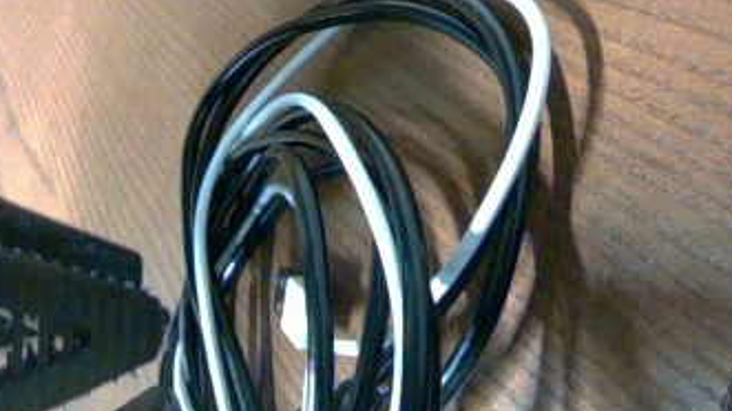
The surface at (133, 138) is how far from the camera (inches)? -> Estimated at 11.5 inches.
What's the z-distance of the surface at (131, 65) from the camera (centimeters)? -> Its depth is about 30.8 centimeters.
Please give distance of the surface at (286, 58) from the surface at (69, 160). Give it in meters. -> About 0.194 meters, straight-line.
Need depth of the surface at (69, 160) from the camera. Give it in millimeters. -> The camera is 357 millimeters from the surface at (69, 160).
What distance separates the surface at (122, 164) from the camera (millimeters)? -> Its depth is about 298 millimeters.
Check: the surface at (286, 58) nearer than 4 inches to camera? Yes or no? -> no
